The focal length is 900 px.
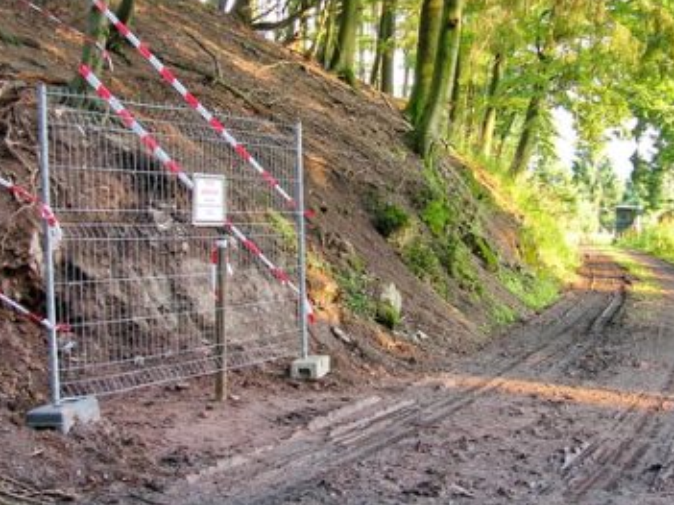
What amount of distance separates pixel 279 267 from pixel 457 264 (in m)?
5.42

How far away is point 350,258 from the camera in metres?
11.2

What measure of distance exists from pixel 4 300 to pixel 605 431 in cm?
487

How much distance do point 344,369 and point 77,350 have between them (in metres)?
3.07

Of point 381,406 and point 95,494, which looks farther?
point 381,406

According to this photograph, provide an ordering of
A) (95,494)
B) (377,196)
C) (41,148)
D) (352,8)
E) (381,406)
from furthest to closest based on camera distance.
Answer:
(352,8) → (377,196) → (381,406) → (41,148) → (95,494)

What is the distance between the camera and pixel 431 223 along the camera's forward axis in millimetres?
14185

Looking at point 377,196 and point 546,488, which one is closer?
point 546,488

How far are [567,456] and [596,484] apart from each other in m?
0.68

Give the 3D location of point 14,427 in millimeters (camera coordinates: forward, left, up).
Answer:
(6042, 2142, -1160)

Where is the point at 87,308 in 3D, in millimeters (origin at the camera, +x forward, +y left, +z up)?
(7343, 2019, -450)

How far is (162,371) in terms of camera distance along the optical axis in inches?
302

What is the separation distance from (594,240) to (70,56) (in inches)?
1733

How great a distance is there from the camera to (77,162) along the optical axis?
26.2 ft

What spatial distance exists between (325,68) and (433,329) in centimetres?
855

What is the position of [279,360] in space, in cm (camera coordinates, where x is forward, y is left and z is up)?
(900, 57, -107)

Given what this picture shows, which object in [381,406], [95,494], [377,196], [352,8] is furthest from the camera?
[352,8]

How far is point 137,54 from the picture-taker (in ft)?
37.5

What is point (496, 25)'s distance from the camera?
20540 millimetres

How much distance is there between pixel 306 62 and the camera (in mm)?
18230

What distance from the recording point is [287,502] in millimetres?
5362

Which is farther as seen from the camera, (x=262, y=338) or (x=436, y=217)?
(x=436, y=217)

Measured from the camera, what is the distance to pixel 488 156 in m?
26.2
